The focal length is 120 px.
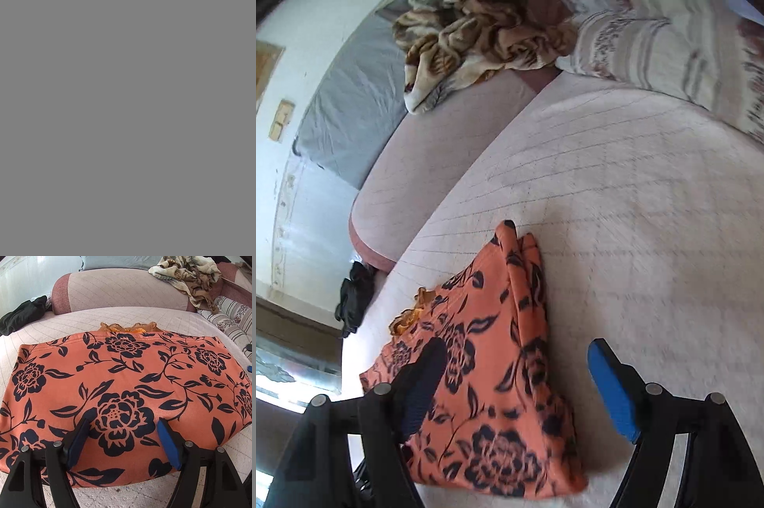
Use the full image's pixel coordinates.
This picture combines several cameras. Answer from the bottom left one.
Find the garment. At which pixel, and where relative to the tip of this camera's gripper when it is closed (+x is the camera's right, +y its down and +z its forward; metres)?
(123, 392), offset (0.001, -0.031, 0.010)

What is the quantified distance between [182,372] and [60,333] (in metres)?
0.316

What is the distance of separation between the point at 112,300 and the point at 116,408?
53.4 cm

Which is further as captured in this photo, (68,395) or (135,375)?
(135,375)

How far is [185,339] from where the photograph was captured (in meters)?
0.251

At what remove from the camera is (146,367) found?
0.168 m

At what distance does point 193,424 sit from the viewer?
0.350 feet

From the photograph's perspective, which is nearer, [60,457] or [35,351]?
[60,457]

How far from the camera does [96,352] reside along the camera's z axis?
18.6 centimetres

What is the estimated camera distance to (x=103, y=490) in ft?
0.270

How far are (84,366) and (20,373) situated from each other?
0.127 meters

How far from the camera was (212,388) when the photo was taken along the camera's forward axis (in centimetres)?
14.5

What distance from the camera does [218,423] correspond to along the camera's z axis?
0.332 feet

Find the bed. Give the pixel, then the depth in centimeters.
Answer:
[142, 316], 36.3 centimeters

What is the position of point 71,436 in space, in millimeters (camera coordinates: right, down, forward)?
(-43, 42, 78)

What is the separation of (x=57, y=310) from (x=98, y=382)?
533 millimetres

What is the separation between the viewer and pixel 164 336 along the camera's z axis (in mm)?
243

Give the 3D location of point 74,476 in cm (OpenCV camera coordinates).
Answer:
(-4.5, 8.2, 7.3)

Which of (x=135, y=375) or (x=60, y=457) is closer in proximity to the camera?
(x=60, y=457)
